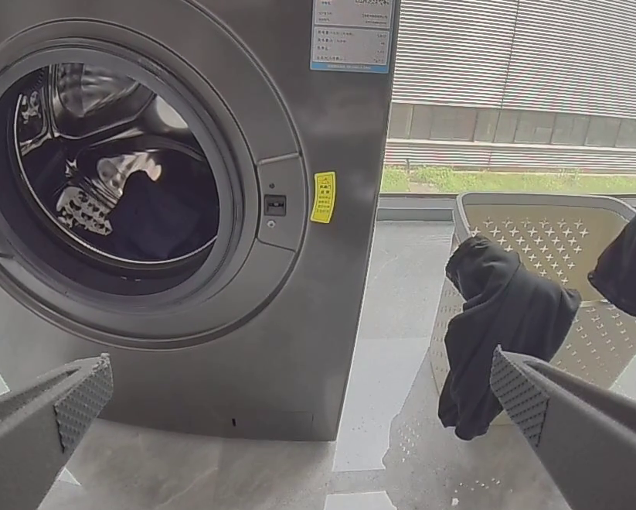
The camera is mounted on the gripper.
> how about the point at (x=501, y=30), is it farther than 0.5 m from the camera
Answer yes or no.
Yes.
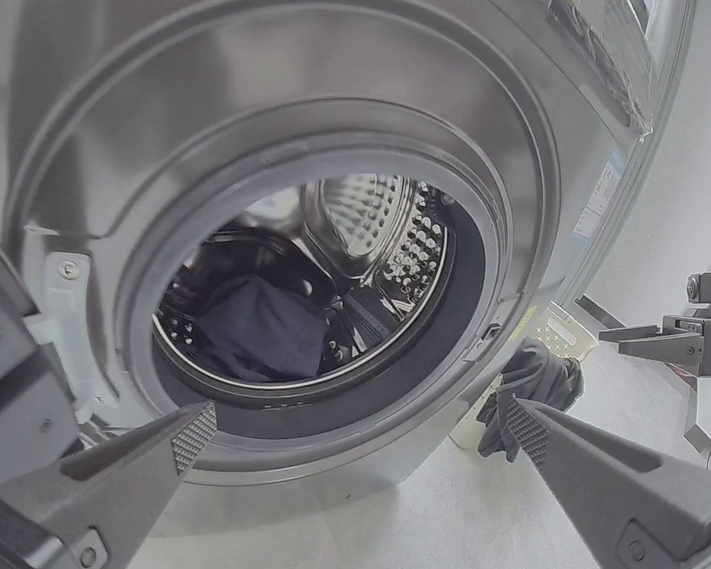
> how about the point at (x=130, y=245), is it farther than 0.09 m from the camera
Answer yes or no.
Yes.
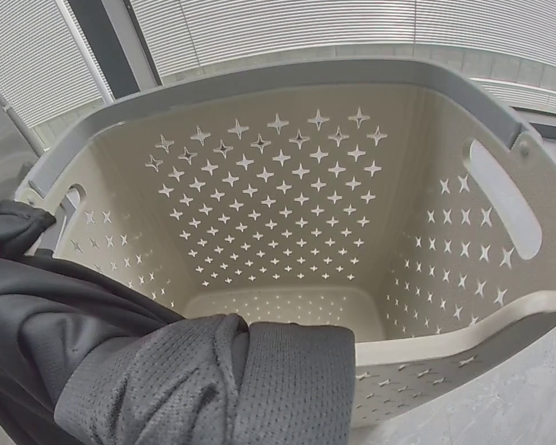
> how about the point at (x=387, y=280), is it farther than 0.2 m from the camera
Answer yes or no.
Yes.
